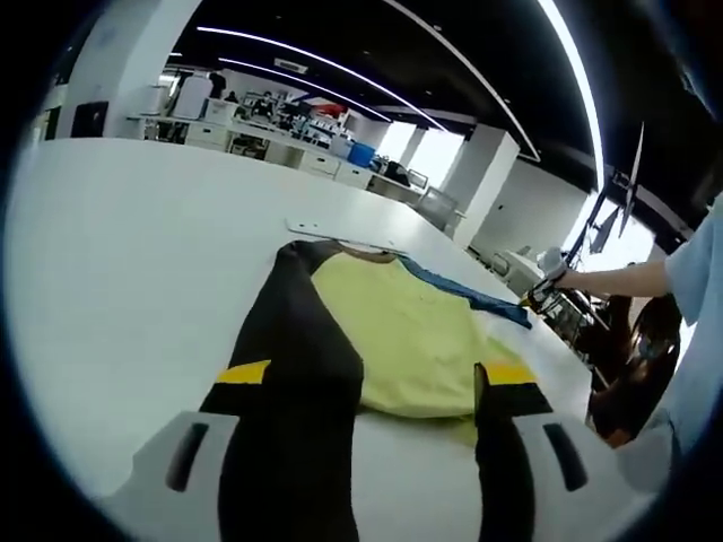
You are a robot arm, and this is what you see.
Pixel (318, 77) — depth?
459.2 cm

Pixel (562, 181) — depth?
341.2 cm

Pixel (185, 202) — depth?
33.2 cm

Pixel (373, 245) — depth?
51.2 cm

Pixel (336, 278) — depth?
33.3 cm

